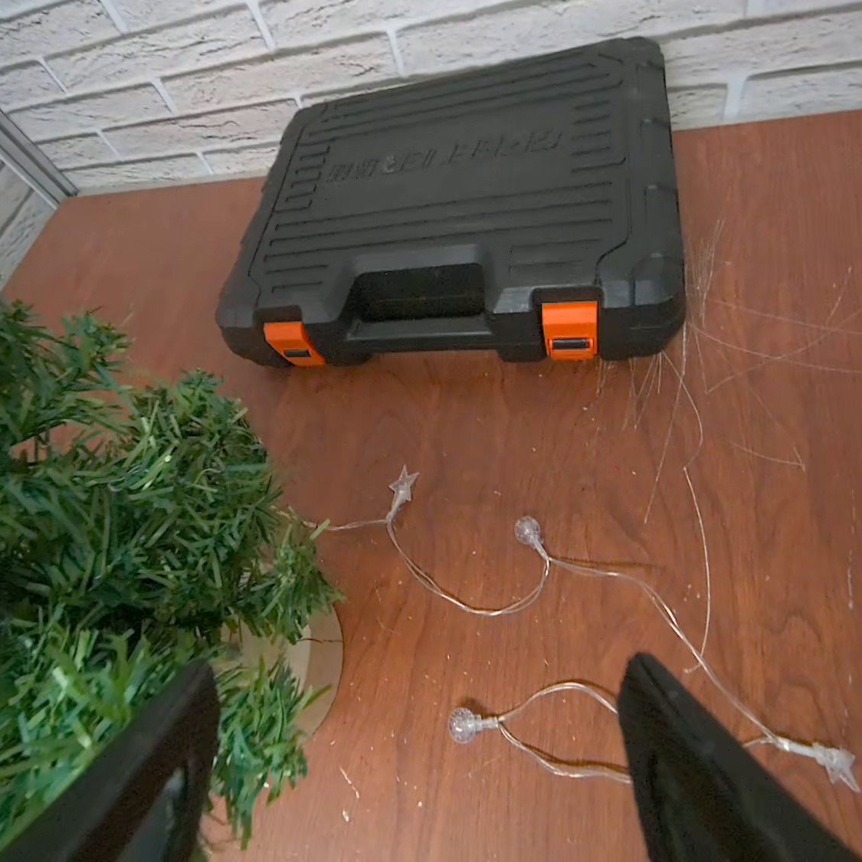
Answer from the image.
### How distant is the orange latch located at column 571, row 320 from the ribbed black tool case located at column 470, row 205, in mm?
116 millimetres

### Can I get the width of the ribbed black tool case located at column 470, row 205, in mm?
342 millimetres

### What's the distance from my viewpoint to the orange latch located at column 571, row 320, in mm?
338 millimetres

